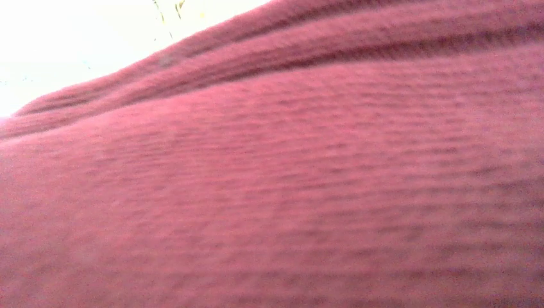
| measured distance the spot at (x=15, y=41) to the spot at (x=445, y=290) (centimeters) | 47.1 |
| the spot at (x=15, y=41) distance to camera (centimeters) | 32.9 |
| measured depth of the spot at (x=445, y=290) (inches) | 1.2 |
